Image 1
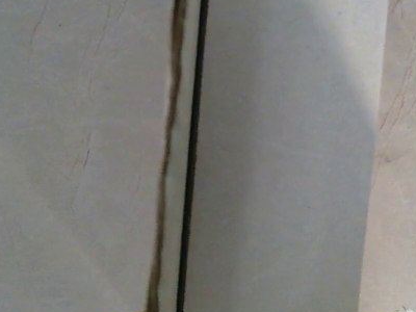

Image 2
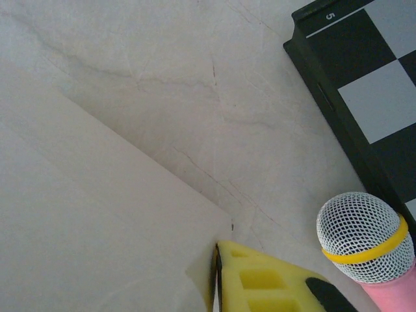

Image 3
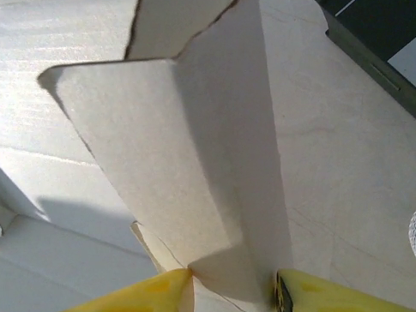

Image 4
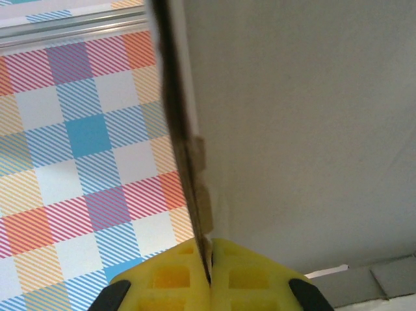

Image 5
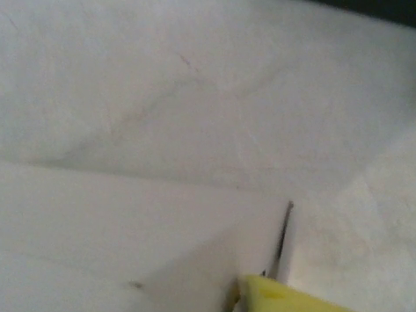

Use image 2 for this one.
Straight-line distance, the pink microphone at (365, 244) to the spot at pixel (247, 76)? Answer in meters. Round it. approximately 0.15 meters
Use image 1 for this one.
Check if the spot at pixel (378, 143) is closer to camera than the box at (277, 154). no
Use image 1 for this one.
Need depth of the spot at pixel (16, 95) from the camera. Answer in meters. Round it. approximately 0.20 meters
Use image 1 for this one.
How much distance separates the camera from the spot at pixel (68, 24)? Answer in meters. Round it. approximately 0.20 meters
